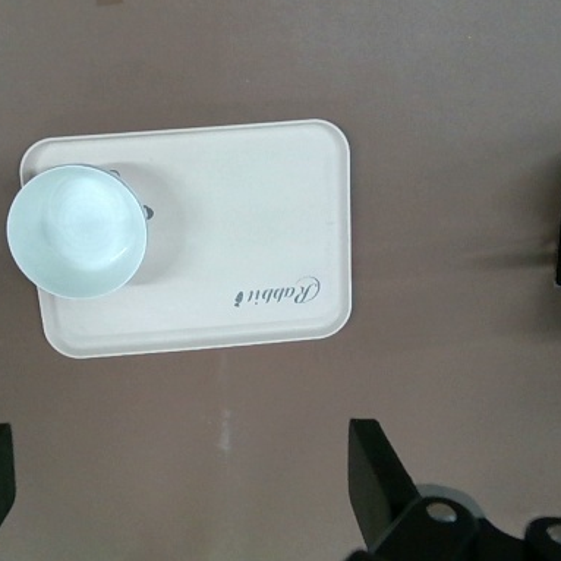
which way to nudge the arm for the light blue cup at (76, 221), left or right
Should be left.
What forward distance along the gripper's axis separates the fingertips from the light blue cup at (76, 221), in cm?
Looks like 36.3 centimeters.
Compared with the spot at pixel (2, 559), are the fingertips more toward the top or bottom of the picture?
The fingertips are nearer the top of the picture than the spot at pixel (2, 559).
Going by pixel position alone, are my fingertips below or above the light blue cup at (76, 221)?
The fingertips appear below the light blue cup at (76, 221) in the image.
